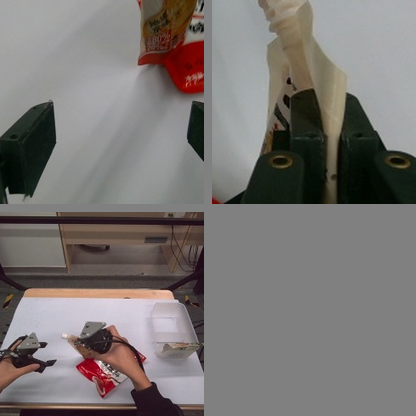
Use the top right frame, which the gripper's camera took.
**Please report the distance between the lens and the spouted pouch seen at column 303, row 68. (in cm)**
The depth is 10.5 centimetres.

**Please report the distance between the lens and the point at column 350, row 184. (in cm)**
The depth is 8.0 centimetres.

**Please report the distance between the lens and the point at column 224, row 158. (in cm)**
The depth is 22.9 centimetres.

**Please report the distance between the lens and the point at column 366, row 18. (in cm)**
The depth is 37.7 centimetres.

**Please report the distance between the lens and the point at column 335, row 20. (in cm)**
The depth is 35.5 centimetres.

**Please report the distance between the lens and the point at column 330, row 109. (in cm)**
The depth is 8.7 centimetres.

